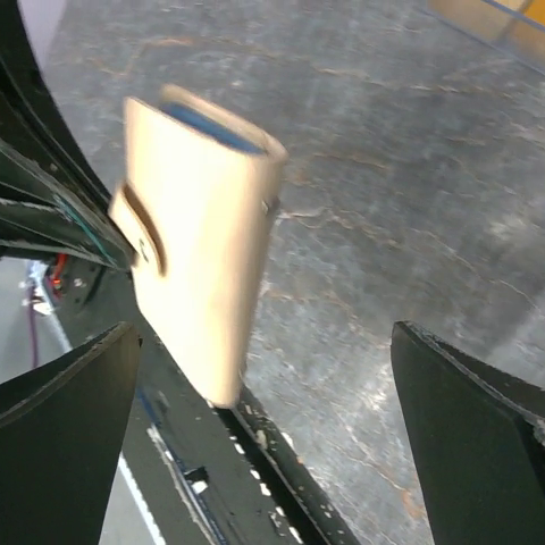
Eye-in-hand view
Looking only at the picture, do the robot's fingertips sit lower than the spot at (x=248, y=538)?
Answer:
no
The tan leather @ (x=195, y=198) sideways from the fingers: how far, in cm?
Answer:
left 2.3 centimeters
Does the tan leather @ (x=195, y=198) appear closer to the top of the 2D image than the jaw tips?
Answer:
yes
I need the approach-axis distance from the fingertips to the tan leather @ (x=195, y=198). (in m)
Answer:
~0.040 meters
